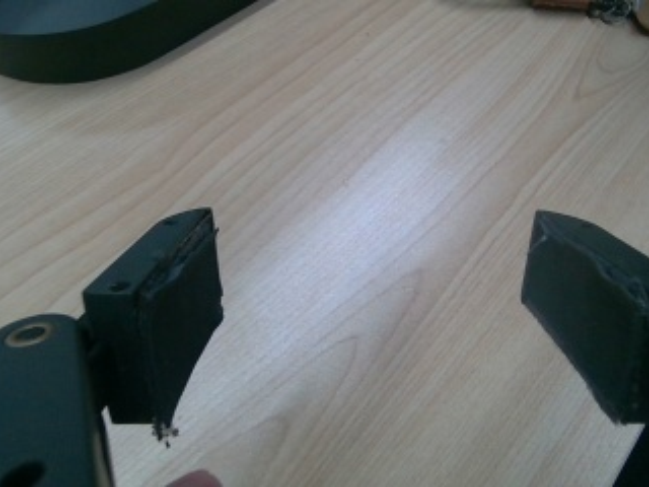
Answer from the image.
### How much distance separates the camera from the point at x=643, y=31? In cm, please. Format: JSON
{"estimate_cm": 25.6}

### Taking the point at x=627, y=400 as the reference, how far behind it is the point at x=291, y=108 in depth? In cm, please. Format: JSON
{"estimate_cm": 15.6}

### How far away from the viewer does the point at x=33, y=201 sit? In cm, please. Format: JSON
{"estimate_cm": 20.5}

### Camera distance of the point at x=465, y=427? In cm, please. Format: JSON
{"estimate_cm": 15.8}

